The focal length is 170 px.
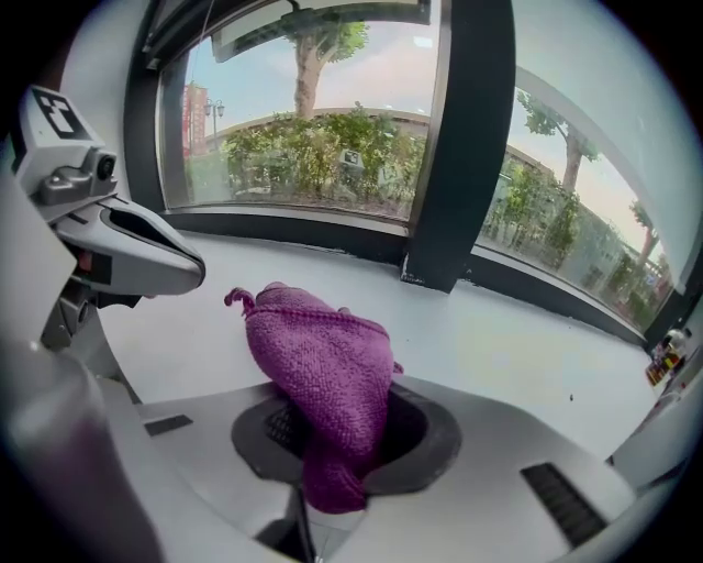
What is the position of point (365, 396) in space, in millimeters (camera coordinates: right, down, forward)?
(6, 48, 65)

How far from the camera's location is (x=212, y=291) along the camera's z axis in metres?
0.179

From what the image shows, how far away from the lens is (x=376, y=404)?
66 millimetres

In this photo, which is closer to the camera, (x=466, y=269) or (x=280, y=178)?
(x=466, y=269)

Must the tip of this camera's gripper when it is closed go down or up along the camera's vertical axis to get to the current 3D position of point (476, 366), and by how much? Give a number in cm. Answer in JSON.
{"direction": "down", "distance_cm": 2.6}

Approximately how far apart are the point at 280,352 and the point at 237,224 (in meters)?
0.343

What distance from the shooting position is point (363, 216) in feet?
1.017

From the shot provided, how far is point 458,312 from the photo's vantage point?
0.192 m

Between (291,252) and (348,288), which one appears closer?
(348,288)

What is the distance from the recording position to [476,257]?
22.6 cm

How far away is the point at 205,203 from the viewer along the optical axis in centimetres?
38.1

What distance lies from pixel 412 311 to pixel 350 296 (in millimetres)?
75

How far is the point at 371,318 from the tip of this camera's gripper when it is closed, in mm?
76

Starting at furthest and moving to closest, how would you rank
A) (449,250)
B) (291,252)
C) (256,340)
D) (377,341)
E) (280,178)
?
(280,178)
(291,252)
(449,250)
(377,341)
(256,340)

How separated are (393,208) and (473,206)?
0.169m

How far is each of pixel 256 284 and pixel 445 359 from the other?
0.233m

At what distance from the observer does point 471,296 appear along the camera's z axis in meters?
0.224

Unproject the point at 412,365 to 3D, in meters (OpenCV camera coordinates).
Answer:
(0.054, 0.070, 0.134)

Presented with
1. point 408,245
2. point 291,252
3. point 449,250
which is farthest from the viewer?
point 291,252

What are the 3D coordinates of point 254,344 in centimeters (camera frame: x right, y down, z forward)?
(-5.0, 3.0, 7.7)

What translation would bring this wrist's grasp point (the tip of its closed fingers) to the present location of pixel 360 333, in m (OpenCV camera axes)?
(0.013, -0.025, -0.010)

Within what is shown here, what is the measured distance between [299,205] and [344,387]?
0.369m

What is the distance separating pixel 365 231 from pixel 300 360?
0.722 feet

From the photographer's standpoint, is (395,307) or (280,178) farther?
(280,178)

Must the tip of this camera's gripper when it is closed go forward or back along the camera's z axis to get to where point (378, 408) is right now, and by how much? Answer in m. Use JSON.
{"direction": "back", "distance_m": 0.041}

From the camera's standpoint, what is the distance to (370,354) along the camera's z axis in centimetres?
8.6

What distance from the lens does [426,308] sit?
19.4 cm
